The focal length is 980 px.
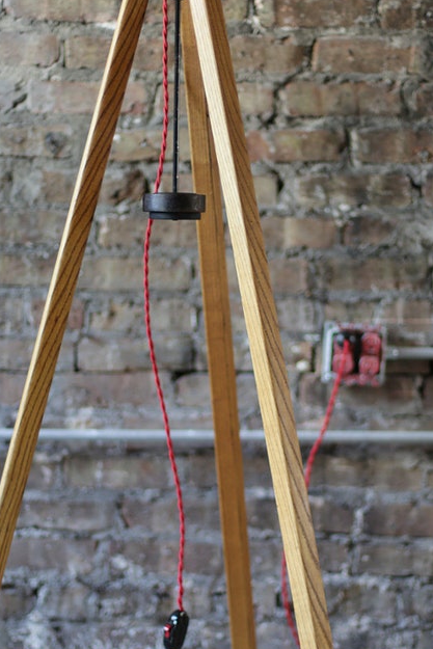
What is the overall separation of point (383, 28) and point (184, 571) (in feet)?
3.55

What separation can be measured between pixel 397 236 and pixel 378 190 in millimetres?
92

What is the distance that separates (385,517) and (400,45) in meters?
0.89

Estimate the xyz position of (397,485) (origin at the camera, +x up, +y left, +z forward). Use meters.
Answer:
(-0.31, -0.34, 1.84)

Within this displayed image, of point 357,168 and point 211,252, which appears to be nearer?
point 211,252

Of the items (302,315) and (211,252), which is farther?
(302,315)

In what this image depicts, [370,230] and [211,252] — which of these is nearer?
[211,252]

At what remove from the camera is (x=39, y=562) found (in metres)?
1.84

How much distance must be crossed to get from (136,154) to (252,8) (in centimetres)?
34

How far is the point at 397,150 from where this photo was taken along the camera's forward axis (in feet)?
6.00

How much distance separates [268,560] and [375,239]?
0.64 m

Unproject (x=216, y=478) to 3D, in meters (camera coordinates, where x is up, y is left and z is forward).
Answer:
(-0.28, 0.00, 1.77)

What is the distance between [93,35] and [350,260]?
0.63 meters

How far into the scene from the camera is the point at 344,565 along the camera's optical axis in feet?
6.02

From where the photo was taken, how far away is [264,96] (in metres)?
1.83

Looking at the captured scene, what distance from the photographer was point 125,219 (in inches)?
72.4

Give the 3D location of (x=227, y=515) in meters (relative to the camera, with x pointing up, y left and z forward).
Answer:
(-0.30, -0.02, 1.55)

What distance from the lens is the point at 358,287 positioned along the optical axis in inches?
72.2

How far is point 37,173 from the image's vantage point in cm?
184

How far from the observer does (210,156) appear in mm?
1505

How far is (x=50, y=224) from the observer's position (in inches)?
72.3
